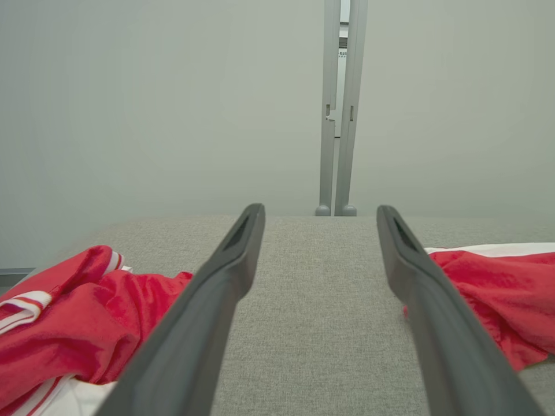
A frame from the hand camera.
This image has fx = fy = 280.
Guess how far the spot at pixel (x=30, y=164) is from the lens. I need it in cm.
73 centimeters
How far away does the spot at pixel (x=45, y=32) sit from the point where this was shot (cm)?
59 centimeters
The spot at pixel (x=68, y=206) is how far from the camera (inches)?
31 inches
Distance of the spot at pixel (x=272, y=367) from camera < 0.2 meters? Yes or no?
no
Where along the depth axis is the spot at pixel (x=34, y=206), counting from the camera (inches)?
31 inches
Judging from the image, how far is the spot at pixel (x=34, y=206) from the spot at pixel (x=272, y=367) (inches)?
33 inches
